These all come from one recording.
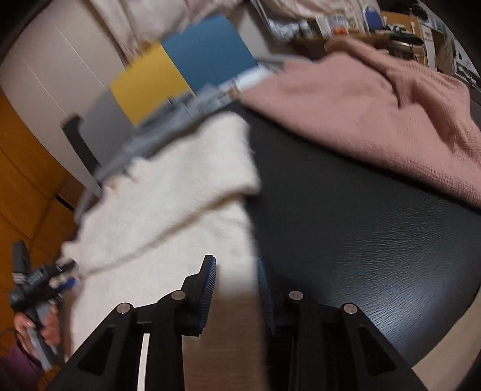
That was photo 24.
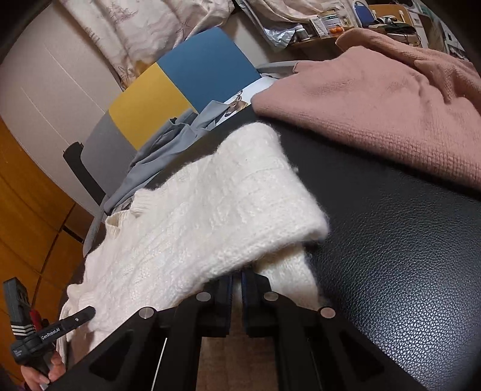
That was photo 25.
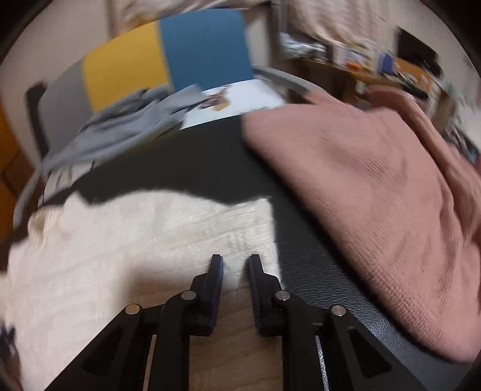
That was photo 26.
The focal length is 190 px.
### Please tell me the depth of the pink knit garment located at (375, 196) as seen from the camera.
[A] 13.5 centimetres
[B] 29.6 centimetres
A

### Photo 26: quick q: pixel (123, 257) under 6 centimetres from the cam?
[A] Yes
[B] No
B

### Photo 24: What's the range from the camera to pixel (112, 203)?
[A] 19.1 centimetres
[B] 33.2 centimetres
B

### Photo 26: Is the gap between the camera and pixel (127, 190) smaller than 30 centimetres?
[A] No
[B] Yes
B

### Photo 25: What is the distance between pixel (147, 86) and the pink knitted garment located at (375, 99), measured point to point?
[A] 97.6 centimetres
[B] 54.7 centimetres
A

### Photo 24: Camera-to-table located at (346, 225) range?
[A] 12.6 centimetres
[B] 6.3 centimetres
A

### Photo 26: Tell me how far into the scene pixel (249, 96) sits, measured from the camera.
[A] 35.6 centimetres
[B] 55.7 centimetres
B

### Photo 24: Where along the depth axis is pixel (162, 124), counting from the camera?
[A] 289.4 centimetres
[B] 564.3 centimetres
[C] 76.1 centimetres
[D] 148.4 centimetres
C

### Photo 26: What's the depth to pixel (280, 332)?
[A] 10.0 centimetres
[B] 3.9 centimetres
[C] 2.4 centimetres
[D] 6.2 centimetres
D

